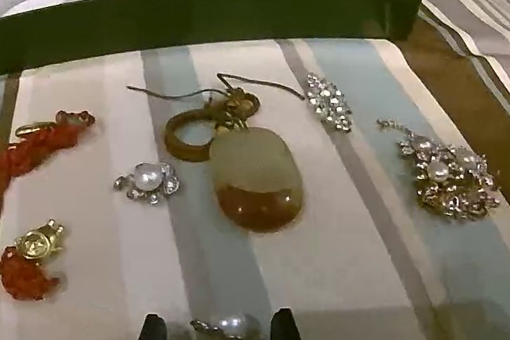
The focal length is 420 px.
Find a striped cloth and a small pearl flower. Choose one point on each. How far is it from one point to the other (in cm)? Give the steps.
Striped cloth: at (353, 285), depth: about 14.0 cm
Small pearl flower: at (149, 181), depth: about 15.7 cm
Offset across the image: about 8.1 cm
Depth offset = 15.7 - 14.0 = 1.7 cm
Straight-line distance = sqrt(offset across the image^2 + depth offset^2) = sqrt(8.1^2 + 1.7^2) = 8.3 cm
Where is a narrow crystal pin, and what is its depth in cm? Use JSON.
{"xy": [329, 101], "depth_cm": 19.4}
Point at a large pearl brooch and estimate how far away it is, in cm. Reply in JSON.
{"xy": [453, 177], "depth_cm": 15.6}
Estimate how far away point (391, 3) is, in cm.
20.9
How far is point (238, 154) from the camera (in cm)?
16.2
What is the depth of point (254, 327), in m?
0.131
